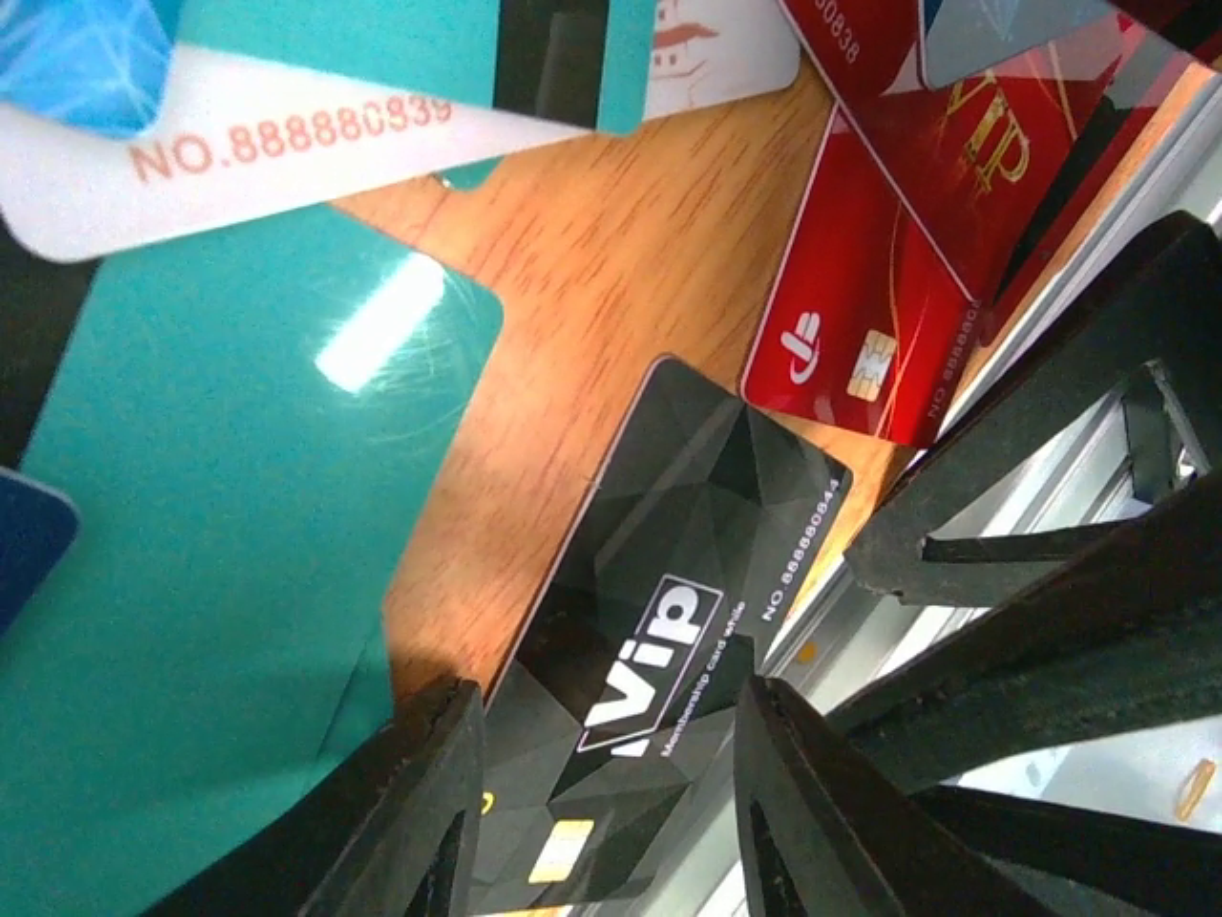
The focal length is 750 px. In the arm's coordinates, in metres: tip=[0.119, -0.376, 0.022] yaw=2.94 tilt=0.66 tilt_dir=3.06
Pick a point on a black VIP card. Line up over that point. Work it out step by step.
Black VIP card: pixel (690, 553)
Where the gripper would land: (556, 668)
Error right in the image ≈ 0.024 m
Error up in the image ≈ 0.011 m
Image right, in the arm's axes = (cos(yaw), sin(yaw)) = (cos(2.94), sin(2.94)) = (-0.980, 0.200)
Image up, in the arm's axes = (-sin(yaw), cos(yaw)) = (-0.200, -0.980)
Move = error right × image right + error up × image up = 0.024 × (-0.980, 0.200) + 0.011 × (-0.200, -0.980) = (-0.026, -0.006) m
Target = tip + move = (0.119, -0.376) + (-0.026, -0.006) = (0.093, -0.382) m
Length of the move = √((-0.026)² + (-0.006)²) = 0.027 m
Already lined up (within 0.02 m)? 0.027 ≥ 0.02, so no
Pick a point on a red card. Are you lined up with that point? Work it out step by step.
Red card: pixel (867, 329)
Where the gripper would land: (556, 668)
Error right in the image ≈ 0.060 m
Error up in the image ≈ 0.041 m
Image right, in the arm's axes = (cos(yaw), sin(yaw)) = (cos(2.94), sin(2.94)) = (-0.980, 0.200)
Image up, in the arm's axes = (-sin(yaw), cos(yaw)) = (-0.200, -0.980)
Move = error right × image right + error up × image up = 0.060 × (-0.980, 0.200) + 0.041 × (-0.200, -0.980) = (-0.067, -0.028) m
Target = tip + move = (0.119, -0.376) + (-0.067, -0.028) = (0.052, -0.404) m
Length of the move = √((-0.067)² + (-0.028)²) = 0.073 m
Lined up (within 0.02 m)? 0.073 ≥ 0.02, so no
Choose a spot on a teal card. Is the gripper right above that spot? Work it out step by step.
Teal card: pixel (260, 390)
Where the gripper would land: (556, 668)
Error right in the image ≈ -0.032 m
Error up in the image ≈ 0.048 m
Image right, in the arm's axes = (cos(yaw), sin(yaw)) = (cos(2.94), sin(2.94)) = (-0.980, 0.200)
Image up, in the arm's axes = (-sin(yaw), cos(yaw)) = (-0.200, -0.980)
Move = error right × image right + error up × image up = -0.032 × (-0.980, 0.200) + 0.048 × (-0.200, -0.980) = (0.022, -0.053) m
Target = tip + move = (0.119, -0.376) + (0.022, -0.053) = (0.141, -0.429) m
Length of the move = √(0.022² + (-0.053)²) = 0.057 m
Lined up (within 0.02 m)? 0.057 ≥ 0.02, so no
